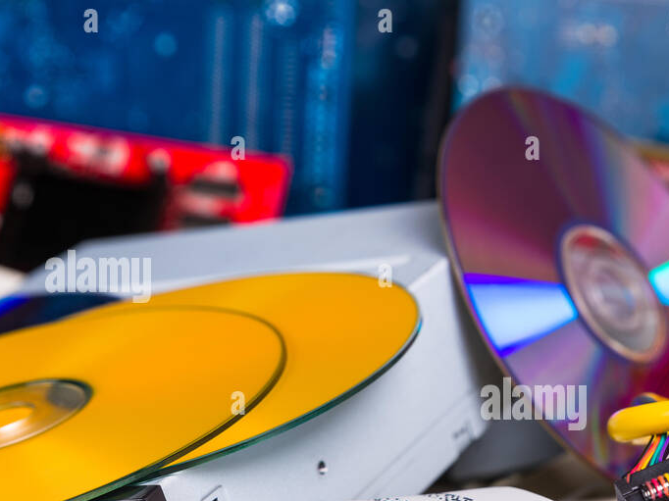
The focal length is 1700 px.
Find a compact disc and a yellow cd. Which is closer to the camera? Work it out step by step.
Compact disc: pixel (581, 268), depth ~ 44.2 cm
Yellow cd: pixel (313, 339), depth ~ 37.2 cm
Depths: 37.2 < 44.2
Closer to the camera: yellow cd
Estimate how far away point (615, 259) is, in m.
0.460
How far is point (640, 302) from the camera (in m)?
0.460
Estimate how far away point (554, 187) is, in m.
0.447
